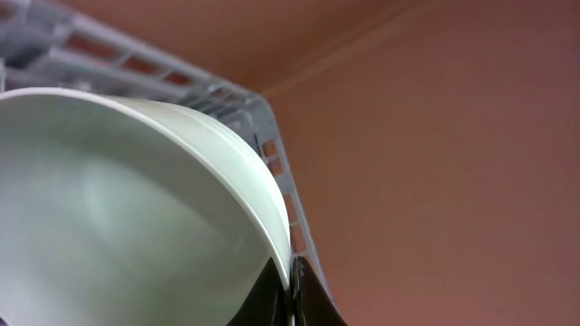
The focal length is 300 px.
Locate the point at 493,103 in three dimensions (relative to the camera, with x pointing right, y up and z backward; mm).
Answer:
(351, 100, -495)

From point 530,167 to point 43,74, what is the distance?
26.13 inches

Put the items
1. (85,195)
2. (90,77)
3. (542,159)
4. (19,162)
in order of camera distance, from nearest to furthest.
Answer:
(19,162), (85,195), (90,77), (542,159)

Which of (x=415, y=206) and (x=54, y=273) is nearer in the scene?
(x=54, y=273)

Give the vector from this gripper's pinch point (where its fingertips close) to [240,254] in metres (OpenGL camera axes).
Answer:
(-0.022, -0.009, -0.044)

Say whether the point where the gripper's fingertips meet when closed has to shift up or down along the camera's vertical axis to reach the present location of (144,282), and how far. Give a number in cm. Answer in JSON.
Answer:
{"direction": "down", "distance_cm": 2.3}

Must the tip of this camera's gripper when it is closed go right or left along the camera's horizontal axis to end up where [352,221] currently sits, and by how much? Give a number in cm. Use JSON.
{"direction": "right", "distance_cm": 13.2}

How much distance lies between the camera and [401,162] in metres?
0.553

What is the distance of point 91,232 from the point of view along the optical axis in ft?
0.436

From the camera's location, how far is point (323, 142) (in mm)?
609

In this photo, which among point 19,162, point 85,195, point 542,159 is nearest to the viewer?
point 19,162

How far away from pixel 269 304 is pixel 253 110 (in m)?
0.468

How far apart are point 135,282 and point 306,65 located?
1.750 feet

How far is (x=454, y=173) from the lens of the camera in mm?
518

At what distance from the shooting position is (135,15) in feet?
1.097

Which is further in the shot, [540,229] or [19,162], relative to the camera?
[540,229]

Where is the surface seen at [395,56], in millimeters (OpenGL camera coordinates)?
(205, 200, -554)

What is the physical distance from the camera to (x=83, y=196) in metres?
0.128

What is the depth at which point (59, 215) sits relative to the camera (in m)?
0.124

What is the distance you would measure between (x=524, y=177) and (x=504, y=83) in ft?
0.526

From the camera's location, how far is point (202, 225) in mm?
144

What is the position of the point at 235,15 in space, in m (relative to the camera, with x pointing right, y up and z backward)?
(-0.069, 0.196, -0.391)

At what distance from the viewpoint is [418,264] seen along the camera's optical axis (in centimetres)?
54.0

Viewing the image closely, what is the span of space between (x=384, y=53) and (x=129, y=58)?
448mm

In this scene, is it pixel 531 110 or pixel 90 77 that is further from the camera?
pixel 531 110

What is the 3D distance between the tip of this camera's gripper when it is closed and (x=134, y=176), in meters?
0.082

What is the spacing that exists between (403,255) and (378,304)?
11.0 centimetres
